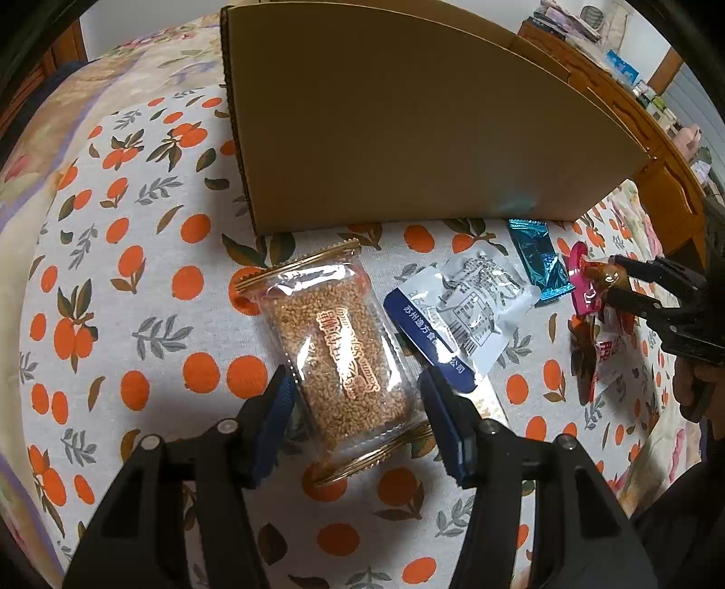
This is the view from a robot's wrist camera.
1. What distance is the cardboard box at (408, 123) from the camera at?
approx. 9.1 centimetres
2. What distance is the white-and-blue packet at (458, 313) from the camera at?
approx. 13.8 centimetres
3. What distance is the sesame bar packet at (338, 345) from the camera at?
approx. 11.6 centimetres
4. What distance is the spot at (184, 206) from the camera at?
approx. 14.7 centimetres
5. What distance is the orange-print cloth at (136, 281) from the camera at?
approx. 12.4 centimetres
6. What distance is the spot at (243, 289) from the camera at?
approx. 13.1 centimetres
